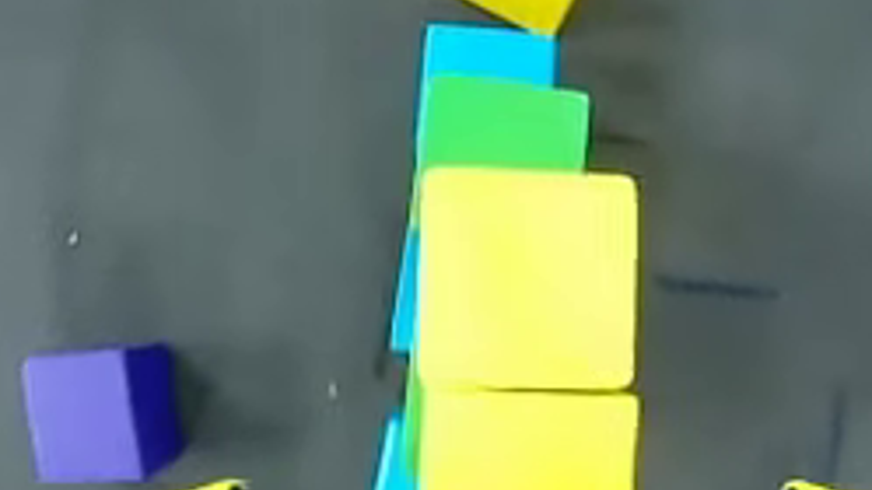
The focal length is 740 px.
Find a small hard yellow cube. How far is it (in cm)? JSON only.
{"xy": [523, 250], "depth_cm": 10.1}
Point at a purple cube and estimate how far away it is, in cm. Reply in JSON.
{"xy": [103, 400], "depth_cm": 14.2}
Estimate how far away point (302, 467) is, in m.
0.176
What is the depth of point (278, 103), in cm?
18.5
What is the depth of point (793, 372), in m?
0.198
